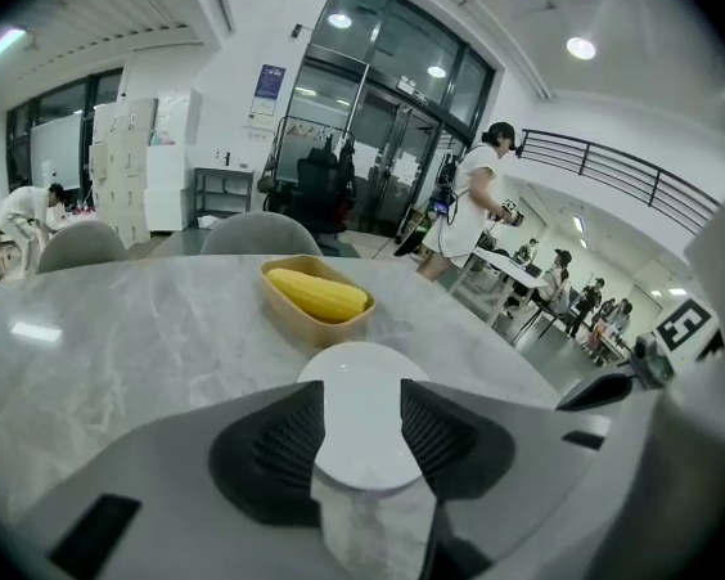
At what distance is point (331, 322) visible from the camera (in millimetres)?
265

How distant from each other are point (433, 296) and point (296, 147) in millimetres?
2908

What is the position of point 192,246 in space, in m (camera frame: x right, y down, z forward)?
(-1.826, -0.467, 1.649)

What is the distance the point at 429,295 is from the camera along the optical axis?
0.460 m

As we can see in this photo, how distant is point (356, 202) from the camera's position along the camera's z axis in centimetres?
322.2

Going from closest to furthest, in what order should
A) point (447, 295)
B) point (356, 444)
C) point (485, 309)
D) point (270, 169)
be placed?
point (356, 444)
point (447, 295)
point (485, 309)
point (270, 169)

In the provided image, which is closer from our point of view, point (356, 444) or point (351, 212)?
point (356, 444)

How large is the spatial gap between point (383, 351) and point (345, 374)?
6.2 cm

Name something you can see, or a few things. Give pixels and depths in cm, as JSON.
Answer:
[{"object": "plate", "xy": [356, 363], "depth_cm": 22.3}]

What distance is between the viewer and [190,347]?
172 mm

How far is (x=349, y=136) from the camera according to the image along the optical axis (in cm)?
237.2

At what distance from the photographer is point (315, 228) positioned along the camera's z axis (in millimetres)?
1799

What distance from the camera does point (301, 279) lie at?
0.266m

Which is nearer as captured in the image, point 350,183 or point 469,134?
point 350,183

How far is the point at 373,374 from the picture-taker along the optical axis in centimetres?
21.8

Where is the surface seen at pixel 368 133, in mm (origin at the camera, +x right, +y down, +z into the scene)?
(100, -2536, 2617)

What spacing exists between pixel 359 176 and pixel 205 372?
135.88 inches

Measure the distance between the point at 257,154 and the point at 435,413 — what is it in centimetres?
304.7
